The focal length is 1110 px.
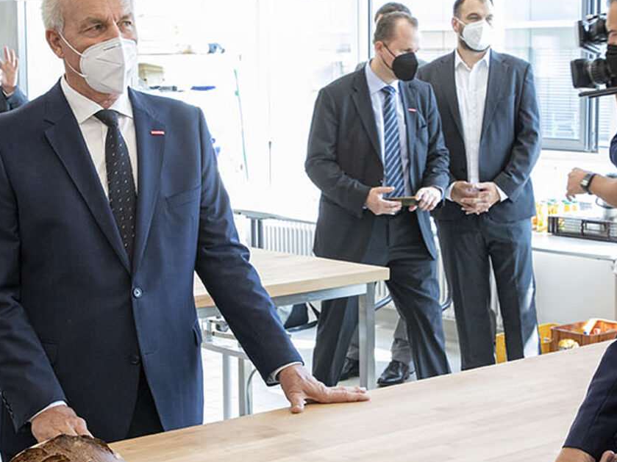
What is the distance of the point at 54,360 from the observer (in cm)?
234

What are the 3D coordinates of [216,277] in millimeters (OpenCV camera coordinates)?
(-211, 107, 2536)

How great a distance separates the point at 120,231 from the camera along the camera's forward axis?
7.77ft

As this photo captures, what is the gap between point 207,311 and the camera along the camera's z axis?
363 cm

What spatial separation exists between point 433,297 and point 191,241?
9.08 ft

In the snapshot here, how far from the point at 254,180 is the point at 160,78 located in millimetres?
1566

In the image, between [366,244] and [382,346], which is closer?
[366,244]

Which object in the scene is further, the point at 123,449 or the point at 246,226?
the point at 246,226

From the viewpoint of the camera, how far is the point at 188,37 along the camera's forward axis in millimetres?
8033

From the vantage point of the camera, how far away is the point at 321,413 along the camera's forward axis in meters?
2.33

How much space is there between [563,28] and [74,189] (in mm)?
4993

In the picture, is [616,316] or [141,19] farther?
[141,19]

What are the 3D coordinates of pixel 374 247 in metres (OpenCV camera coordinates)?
(0.29, 0.07, 5.00)

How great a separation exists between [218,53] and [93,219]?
575 centimetres

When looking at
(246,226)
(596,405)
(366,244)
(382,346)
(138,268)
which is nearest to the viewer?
(596,405)

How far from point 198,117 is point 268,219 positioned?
5087 millimetres

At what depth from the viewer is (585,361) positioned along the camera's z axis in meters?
2.77

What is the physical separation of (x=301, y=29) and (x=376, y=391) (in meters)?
6.39

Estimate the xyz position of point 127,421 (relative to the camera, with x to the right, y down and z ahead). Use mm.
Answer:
(-390, 411, 2375)

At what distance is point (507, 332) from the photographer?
5.26 metres

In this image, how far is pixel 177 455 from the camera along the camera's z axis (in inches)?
80.7

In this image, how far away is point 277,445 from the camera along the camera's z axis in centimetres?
211

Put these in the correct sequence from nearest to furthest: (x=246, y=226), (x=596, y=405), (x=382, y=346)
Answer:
(x=596, y=405) → (x=382, y=346) → (x=246, y=226)
